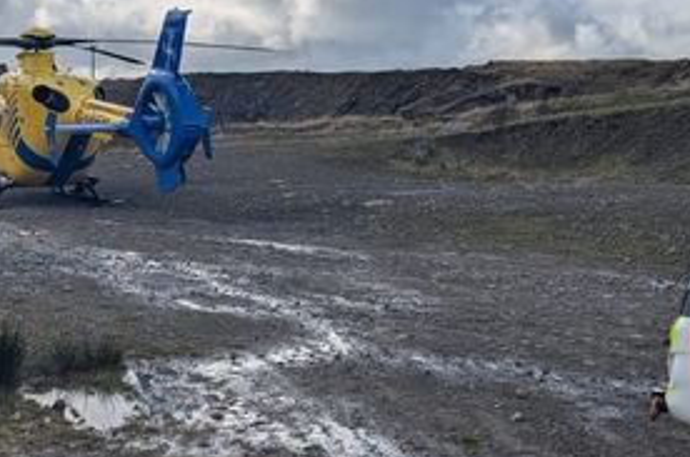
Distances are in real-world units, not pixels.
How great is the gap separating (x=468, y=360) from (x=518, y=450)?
2.72 meters

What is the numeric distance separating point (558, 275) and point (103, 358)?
7656 mm

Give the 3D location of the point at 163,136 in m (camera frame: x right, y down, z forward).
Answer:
(-3.73, -1.90, 23.90)

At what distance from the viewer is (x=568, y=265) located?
16.6m

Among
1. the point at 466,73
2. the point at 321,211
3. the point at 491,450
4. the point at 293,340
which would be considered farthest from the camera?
the point at 466,73

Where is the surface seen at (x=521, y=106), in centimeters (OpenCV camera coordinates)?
(661, -466, 4518)

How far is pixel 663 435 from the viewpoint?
25.4 feet

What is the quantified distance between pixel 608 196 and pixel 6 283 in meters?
13.6

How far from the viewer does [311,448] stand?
744cm

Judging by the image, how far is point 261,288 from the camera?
1464cm

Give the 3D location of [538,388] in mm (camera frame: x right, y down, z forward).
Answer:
(1430, 1185, 9090)

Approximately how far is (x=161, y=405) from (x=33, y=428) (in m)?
1.08

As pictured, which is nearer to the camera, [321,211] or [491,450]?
[491,450]

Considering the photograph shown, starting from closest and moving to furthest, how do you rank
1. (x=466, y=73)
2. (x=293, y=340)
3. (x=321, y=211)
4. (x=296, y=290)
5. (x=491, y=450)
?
(x=491, y=450) → (x=293, y=340) → (x=296, y=290) → (x=321, y=211) → (x=466, y=73)

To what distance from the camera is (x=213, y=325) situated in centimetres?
1181

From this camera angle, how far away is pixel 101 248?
19072 mm

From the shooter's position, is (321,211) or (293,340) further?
(321,211)

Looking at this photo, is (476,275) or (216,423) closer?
(216,423)

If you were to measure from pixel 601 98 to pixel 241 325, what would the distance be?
35672 millimetres

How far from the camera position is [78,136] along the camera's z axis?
87.9 ft

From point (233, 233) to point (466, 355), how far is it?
11696 mm

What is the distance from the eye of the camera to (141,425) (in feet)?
25.8

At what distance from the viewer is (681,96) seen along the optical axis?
1648 inches
